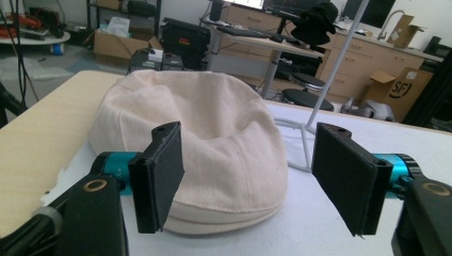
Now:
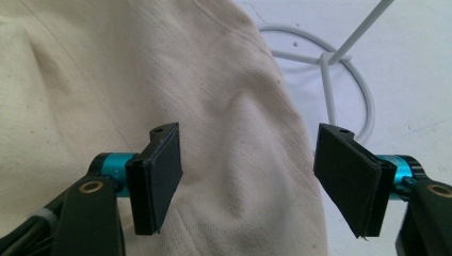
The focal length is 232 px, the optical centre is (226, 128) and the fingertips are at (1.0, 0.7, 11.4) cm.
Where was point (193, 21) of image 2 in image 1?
[236, 95]
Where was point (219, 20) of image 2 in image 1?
[246, 96]
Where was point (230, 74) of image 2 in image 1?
[248, 113]
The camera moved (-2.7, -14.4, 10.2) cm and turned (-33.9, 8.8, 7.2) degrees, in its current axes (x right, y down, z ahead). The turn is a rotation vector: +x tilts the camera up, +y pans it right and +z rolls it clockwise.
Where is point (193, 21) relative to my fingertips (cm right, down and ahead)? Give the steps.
In image 1: (236, 95)
Lens distortion: small
Without the rotation = (236, 95) rotated by (33.9, -8.8, -7.2) degrees = (180, -81)
Shift in y = -81 − 21 = -102 px
Pixels from centre = -81 − 128 = -209 px
Depth = (focal length × move down − pixels from centre × move ahead) / shift = (232 × (-14.4) − (-209) × 10.2) / (-102) = (-3340.8 − (-2131.8)) / (-102) = -1209 / (-102) = 11.9 cm
Right of the camera = (x − centre x) × depth / focal length = (193 − 226) × 11.9 / 232 = -1.7 cm
Down from the camera = (y − centre y) × depth / focal length = (21 − 128) × 11.9 / 232 = -5.5 cm
Offset = (right, down, depth) − fingertips = (-1.7, -5.5, 11.9) − (1.0, 0.7, 11.4) = (-2.7, -6.2, 0.5) cm
Between the fingers? no
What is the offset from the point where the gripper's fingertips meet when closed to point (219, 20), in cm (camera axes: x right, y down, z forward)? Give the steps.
In image 1: (246, 96)
Lens distortion: small
Without the rotation = (246, 96) rotated by (33.9, -8.8, -7.2) degrees = (193, -80)
Shift in y = -80 − 20 = -100 px
Pixels from centre = -80 − 128 = -208 px
Depth = (focal length × move down − pixels from centre × move ahead) / shift = (232 × (-14.4) − (-208) × 10.2) / (-100) = (-3340.8 − (-2121.6)) / (-100) = -1219.2 / (-100) = 12.2 cm
Right of the camera = (x − centre x) × depth / focal length = (219 − 226) × 12.2 / 232 = -0.4 cm
Down from the camera = (y − centre y) × depth / focal length = (20 − 128) × 12.2 / 232 = -5.7 cm
Offset = (right, down, depth) − fingertips = (-0.4, -5.7, 12.2) − (1.0, 0.7, 11.4) = (-1.4, -6.4, 0.8) cm
Between the fingers? no
